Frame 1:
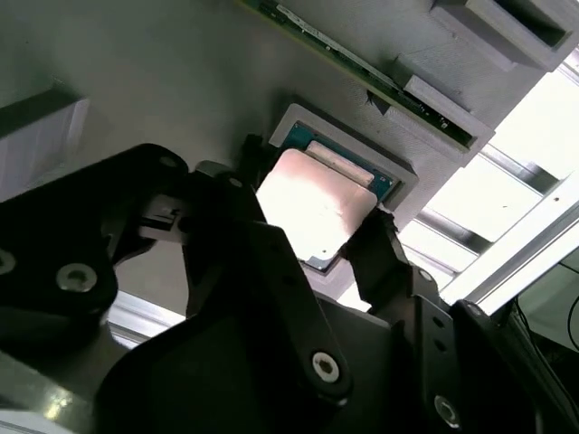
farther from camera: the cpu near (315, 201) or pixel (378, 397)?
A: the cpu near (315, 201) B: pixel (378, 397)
A
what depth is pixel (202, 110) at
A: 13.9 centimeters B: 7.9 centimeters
A
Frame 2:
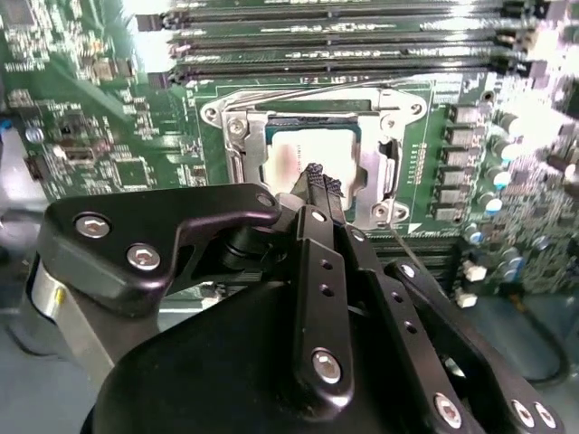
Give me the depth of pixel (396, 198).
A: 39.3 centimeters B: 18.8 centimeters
B
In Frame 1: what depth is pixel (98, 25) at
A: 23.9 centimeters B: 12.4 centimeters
B
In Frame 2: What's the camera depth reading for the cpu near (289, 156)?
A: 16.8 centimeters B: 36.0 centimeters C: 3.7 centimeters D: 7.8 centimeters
A
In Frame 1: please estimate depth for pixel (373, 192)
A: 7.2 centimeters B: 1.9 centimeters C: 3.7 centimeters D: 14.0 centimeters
D
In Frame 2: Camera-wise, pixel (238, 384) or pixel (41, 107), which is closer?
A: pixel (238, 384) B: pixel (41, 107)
A
